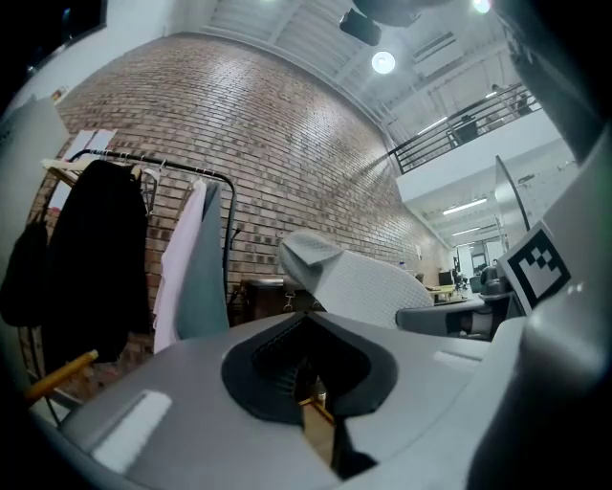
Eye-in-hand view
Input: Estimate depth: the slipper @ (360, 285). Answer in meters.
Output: 0.20 metres
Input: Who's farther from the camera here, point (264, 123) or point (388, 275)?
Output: point (264, 123)
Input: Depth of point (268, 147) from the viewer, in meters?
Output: 1.04 metres
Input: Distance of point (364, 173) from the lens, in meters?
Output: 1.87 metres
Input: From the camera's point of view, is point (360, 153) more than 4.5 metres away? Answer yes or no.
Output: no
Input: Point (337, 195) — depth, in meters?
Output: 1.38 metres
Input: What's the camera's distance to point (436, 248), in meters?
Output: 4.10 metres
